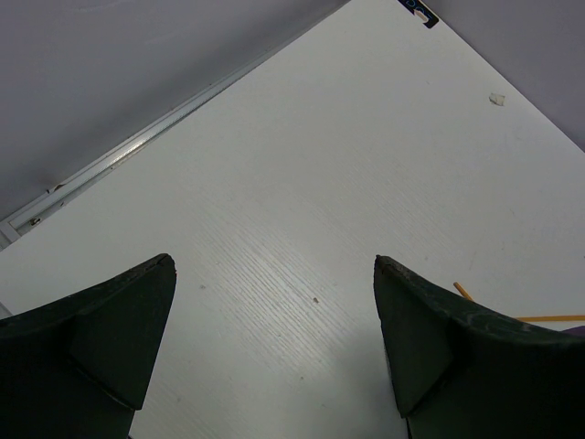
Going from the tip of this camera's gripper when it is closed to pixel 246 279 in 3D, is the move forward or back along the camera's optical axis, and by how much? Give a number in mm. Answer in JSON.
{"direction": "forward", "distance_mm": 228}

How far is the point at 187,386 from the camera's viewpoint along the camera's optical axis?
334mm

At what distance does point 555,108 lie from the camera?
0.560m

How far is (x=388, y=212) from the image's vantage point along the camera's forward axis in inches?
17.44

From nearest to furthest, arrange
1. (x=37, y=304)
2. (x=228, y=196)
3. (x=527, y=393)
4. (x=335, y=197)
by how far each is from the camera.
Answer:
1. (x=527, y=393)
2. (x=37, y=304)
3. (x=228, y=196)
4. (x=335, y=197)

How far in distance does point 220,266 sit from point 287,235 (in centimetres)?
8.1

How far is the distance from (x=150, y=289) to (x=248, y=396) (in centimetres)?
26.4

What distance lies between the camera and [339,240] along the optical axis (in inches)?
16.39

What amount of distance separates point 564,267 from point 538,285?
0.057 metres

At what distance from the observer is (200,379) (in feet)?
1.110

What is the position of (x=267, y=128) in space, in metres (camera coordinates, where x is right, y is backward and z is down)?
(-0.022, -0.439, -0.116)

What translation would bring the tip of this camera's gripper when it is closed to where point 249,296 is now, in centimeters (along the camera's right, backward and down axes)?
(-3.2, -22.3, 6.0)

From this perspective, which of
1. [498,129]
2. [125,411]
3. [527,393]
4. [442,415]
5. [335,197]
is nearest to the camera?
[527,393]

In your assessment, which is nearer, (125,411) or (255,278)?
(125,411)

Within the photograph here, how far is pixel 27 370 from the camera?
2.59 inches

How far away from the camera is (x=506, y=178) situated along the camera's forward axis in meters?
0.508

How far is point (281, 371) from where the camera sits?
1.173 ft

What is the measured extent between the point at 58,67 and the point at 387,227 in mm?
369

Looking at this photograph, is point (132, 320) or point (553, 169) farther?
point (553, 169)

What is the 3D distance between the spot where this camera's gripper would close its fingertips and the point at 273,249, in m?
0.245

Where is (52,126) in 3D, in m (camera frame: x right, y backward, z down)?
(-0.224, -0.341, -0.092)

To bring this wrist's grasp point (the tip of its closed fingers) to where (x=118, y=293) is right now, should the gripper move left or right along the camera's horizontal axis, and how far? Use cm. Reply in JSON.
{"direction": "left", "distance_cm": 4.2}

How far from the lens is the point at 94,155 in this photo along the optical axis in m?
0.400

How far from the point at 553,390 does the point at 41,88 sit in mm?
376

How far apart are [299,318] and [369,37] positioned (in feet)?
1.367

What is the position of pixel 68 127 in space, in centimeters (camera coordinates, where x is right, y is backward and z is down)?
(-21.8, -35.6, -9.6)

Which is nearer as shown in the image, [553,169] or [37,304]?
[37,304]
